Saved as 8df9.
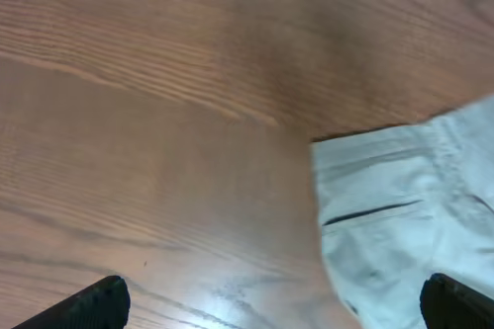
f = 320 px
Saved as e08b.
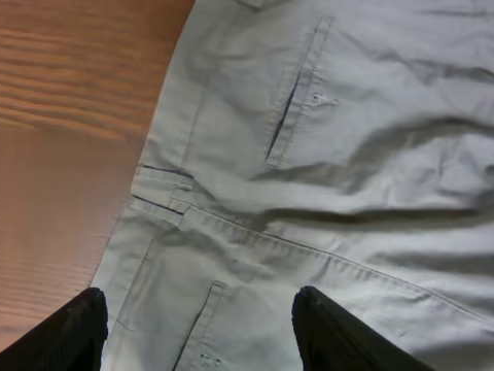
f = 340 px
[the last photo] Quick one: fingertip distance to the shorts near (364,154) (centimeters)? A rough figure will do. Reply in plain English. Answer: The Euclidean distance from the gripper fingertips to the shorts near (364,154) is 27 cm.
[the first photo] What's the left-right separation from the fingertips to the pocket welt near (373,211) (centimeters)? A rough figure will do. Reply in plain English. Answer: The left-right offset of the pocket welt near (373,211) with respect to the end effector is 13 cm to the right.
